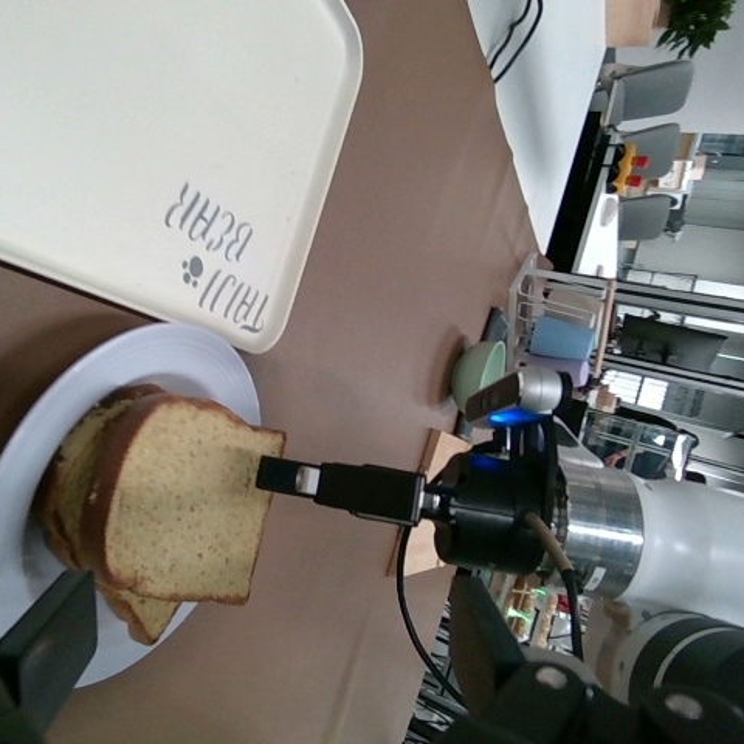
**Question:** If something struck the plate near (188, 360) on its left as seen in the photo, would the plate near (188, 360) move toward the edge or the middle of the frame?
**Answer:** the middle

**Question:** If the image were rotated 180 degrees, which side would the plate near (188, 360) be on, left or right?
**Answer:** right

